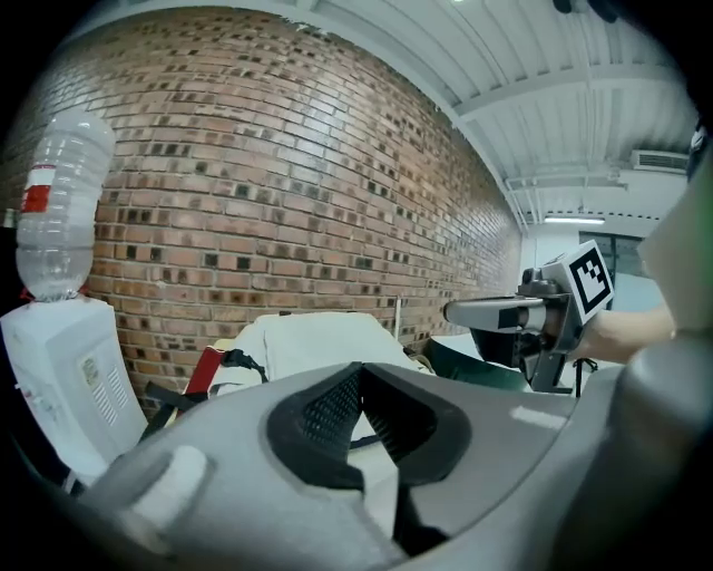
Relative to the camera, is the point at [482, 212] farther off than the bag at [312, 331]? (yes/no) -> yes
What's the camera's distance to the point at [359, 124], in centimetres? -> approx. 62.8 centimetres
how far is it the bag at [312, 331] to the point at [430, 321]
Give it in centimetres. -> approx. 101.6 centimetres
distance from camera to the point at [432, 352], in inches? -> approx. 42.3 inches
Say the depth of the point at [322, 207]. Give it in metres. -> approx. 0.617 metres
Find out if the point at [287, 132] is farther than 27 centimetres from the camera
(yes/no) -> yes
